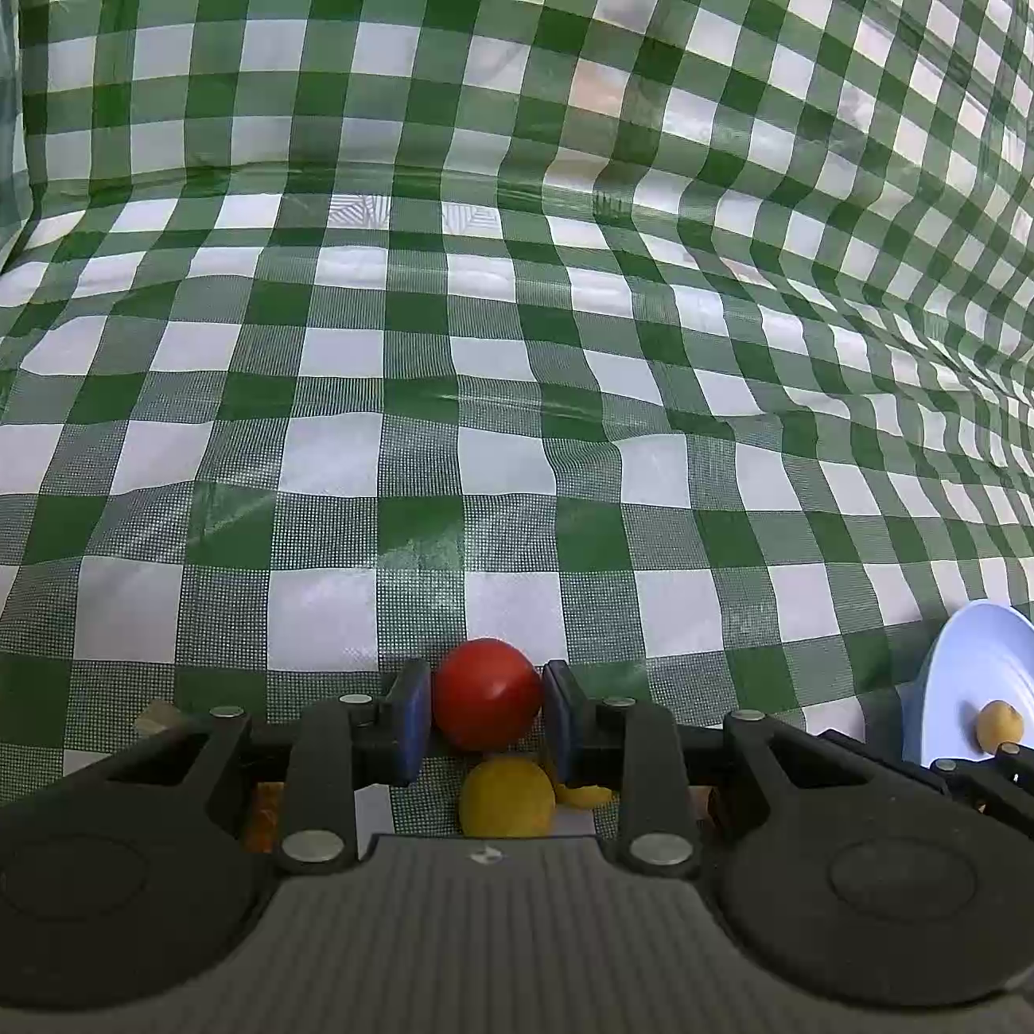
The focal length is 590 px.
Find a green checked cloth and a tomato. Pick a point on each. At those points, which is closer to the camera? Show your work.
Green checked cloth: at (681, 350), depth ≈ 27.8 cm
Tomato: at (487, 690), depth ≈ 14.4 cm
Compare the depths: 14.4 < 27.8
Answer: tomato
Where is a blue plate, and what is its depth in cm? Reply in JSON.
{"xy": [990, 654], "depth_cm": 21.8}
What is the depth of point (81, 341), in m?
0.193
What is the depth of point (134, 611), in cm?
14.9
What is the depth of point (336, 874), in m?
0.054
